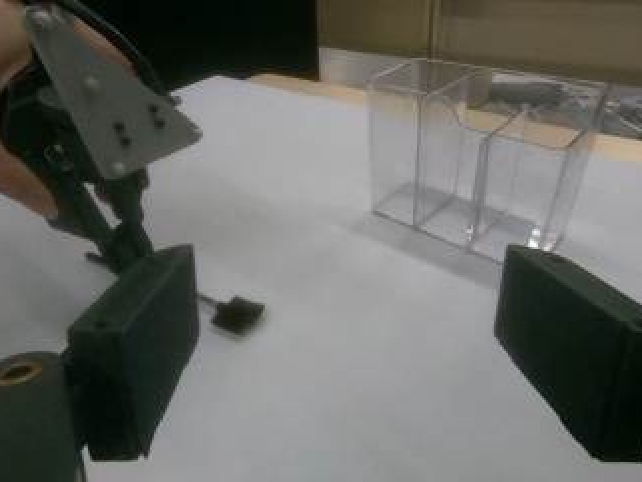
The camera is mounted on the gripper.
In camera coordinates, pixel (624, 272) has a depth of 10.5 inches.
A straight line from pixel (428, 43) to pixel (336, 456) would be 69.3 inches long.
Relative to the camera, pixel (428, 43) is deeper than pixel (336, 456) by 58.5 inches.
